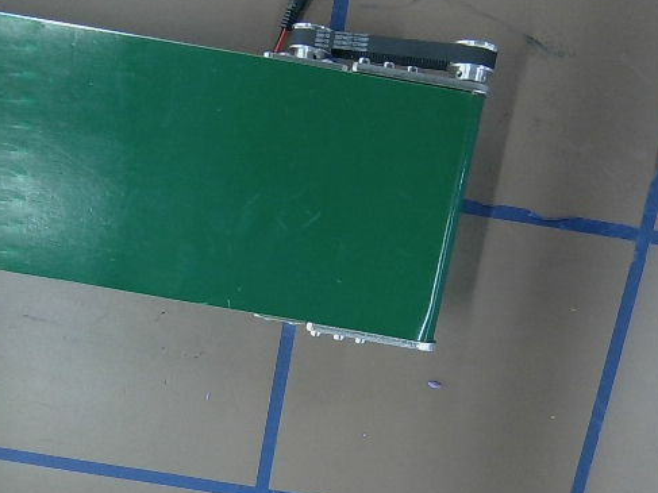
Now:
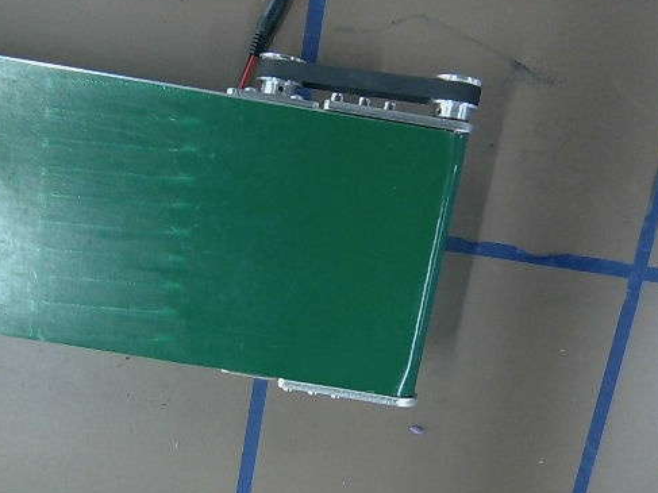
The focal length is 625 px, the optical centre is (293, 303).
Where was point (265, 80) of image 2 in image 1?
[297, 47]
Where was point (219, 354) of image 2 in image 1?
[253, 298]
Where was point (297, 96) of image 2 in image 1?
[328, 60]
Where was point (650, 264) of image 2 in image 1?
[656, 227]
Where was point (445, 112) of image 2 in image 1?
[463, 75]
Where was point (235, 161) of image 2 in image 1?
[271, 118]
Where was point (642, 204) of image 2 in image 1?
[648, 170]
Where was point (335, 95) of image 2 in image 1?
[363, 58]
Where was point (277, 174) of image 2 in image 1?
[309, 131]
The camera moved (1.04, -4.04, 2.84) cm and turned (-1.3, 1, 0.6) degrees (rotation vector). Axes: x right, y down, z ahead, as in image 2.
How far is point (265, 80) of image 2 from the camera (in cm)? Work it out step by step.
Match in image 1: (297, 47)
Lens distortion: small
Corrected for the turn = (297, 47) rotated by (1.3, -1, -0.6) degrees = (283, 30)
Parallax in y = 30 - 80 = -50 px
Pixels from centre = 30 - 303 = -273 px
Depth = (focal length * move down - pixels from centre * move ahead) / parallax = (625 * (-4.04) - (-273) * 2.84) / (-50) = (-2525 - (-775.32)) / (-50) = -1749.68 / (-50) = 35.0 cm
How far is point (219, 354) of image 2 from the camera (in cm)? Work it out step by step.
Match in image 1: (253, 298)
Lens distortion: small
Corrected for the turn = (253, 298) rotated by (1.3, -1, -0.6) degrees = (242, 284)
Parallax in y = 284 - 354 = -70 px
Pixels from centre = 284 - 303 = -19 px
Depth = (focal length * move down - pixels from centre * move ahead) / parallax = (625 * (-4.04) - (-19) * 2.84) / (-70) = (-2525 - (-53.96)) / (-70) = -2471.04 / (-70) = 35.3 cm
